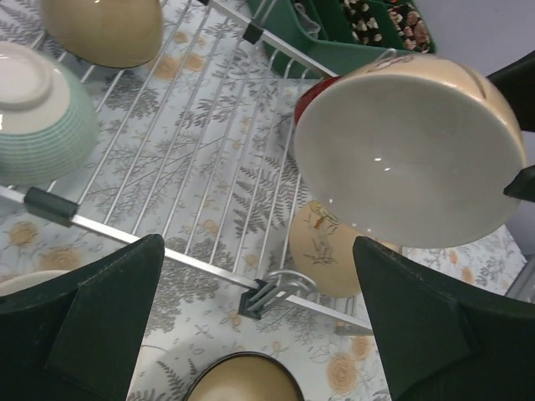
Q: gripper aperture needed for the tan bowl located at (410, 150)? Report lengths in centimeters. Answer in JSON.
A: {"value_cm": 11.0}
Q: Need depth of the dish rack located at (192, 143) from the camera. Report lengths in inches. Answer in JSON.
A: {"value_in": 14.8}
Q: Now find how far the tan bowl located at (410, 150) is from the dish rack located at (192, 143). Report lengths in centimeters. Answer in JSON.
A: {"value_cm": 25.6}
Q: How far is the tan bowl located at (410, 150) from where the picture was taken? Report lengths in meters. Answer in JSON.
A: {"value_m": 0.179}
